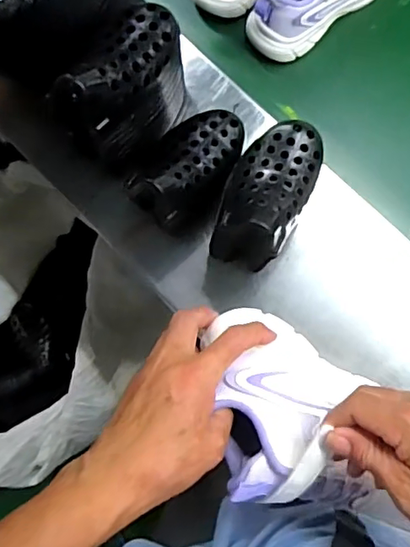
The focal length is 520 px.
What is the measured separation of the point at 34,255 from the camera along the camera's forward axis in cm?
115.8

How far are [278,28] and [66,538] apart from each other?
52.1 cm

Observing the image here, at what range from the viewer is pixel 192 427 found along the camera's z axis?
0.37 metres

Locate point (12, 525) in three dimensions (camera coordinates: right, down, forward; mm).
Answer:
(-111, 146, 344)

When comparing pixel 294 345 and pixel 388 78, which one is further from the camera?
pixel 388 78

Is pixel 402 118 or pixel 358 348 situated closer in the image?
pixel 358 348

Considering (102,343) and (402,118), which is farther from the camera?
(102,343)

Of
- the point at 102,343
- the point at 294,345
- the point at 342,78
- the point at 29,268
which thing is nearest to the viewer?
the point at 294,345

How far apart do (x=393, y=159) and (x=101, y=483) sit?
512 mm

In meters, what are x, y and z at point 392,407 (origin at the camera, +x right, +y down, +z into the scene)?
(0.121, 0.085, 0.336)

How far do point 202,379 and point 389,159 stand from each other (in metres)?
0.43

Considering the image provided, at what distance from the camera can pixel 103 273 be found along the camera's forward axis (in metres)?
0.99

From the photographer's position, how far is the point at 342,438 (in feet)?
1.17

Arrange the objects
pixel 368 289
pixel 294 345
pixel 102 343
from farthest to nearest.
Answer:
pixel 102 343 → pixel 368 289 → pixel 294 345

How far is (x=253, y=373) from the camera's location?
41.8cm

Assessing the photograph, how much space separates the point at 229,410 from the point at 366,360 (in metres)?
0.23

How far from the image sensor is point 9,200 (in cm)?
108.9

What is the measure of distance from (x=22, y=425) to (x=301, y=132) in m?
0.84

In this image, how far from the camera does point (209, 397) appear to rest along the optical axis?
0.38 m

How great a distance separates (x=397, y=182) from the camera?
659 mm

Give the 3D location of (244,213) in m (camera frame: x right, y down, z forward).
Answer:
(0.035, -0.052, 0.448)

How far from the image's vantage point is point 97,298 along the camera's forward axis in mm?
986

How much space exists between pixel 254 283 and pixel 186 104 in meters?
0.23
